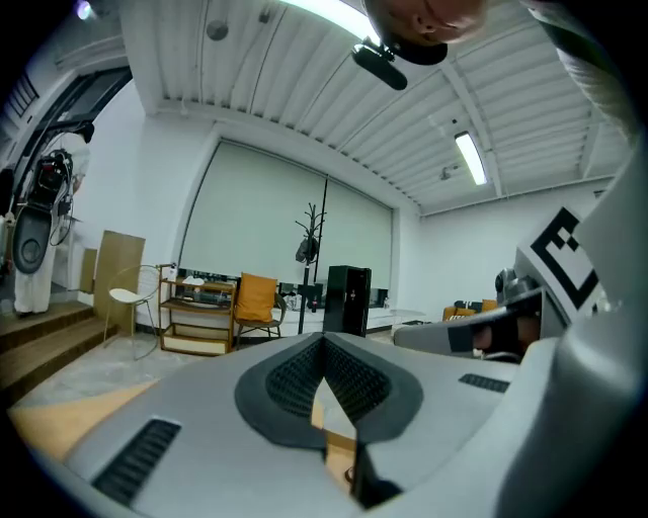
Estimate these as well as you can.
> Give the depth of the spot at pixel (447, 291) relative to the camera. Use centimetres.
291 centimetres
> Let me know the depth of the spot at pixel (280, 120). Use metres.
1.70 metres
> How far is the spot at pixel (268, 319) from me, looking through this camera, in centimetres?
141 centimetres
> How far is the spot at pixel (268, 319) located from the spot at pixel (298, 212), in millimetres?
1474 millimetres
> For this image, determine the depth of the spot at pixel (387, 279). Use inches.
121 inches
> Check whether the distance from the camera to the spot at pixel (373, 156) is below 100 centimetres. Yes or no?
no
